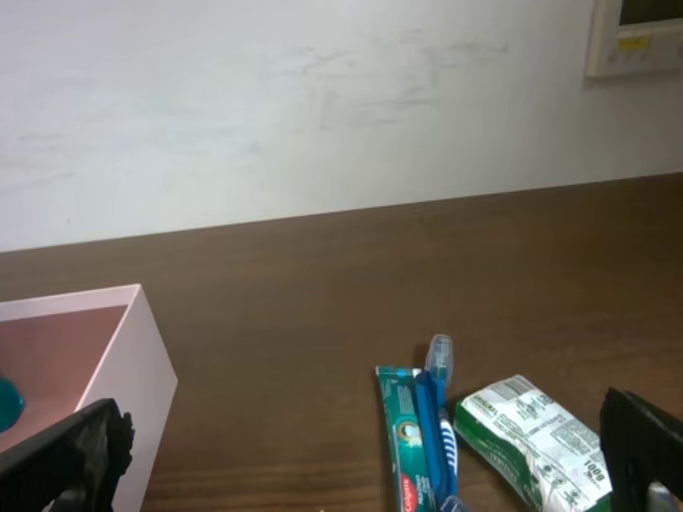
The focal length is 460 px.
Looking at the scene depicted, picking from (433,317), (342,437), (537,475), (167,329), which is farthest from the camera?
(167,329)

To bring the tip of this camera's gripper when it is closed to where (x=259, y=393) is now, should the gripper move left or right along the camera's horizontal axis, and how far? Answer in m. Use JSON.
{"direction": "left", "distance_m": 0.062}

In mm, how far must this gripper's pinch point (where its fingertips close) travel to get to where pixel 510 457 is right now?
196

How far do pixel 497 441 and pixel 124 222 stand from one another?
1.796 feet

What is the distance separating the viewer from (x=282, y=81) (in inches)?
21.52

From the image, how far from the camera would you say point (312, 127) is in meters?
0.57

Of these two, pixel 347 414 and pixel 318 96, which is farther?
pixel 318 96

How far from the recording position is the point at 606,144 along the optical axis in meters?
0.60

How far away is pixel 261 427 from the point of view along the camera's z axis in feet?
1.04

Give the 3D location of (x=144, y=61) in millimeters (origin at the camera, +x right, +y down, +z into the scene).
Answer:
(-226, -223, 528)

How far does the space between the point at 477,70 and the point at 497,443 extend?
0.45 metres

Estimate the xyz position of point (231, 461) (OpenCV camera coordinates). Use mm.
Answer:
(-71, 132, 296)

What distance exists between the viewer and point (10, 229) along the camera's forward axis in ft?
2.03

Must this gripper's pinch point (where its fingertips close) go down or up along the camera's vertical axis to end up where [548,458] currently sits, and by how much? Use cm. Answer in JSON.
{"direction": "down", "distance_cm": 7.1}

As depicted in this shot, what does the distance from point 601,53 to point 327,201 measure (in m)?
0.37

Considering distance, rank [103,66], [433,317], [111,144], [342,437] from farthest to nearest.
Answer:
[111,144] > [103,66] > [433,317] > [342,437]

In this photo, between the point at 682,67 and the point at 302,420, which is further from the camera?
the point at 682,67

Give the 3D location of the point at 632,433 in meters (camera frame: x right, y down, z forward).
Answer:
(0.053, 0.032, 0.082)

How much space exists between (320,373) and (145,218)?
0.39 m

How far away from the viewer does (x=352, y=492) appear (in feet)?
0.88

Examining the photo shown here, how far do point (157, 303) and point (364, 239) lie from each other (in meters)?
0.24

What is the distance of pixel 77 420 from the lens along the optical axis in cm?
8.1

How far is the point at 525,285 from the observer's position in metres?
0.43

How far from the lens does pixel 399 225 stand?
57.5 cm

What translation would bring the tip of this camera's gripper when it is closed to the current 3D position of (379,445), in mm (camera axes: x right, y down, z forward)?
(24, 86, 199)

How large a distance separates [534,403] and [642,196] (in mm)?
437

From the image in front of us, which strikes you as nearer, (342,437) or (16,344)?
(342,437)
